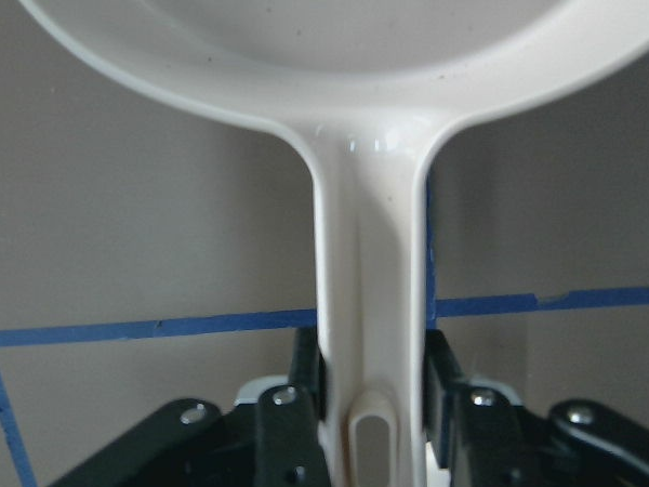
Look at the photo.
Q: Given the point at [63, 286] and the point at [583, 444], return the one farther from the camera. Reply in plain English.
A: Measured from the camera, the farther of the point at [63, 286] and the point at [583, 444] is the point at [63, 286].
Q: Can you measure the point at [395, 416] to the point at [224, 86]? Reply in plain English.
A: Going straight from the point at [395, 416] to the point at [224, 86] covers 116 mm.
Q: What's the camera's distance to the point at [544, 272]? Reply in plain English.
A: The point at [544, 272] appears at a camera distance of 237 mm.
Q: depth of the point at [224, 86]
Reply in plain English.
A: The camera sees the point at [224, 86] at a depth of 162 mm.
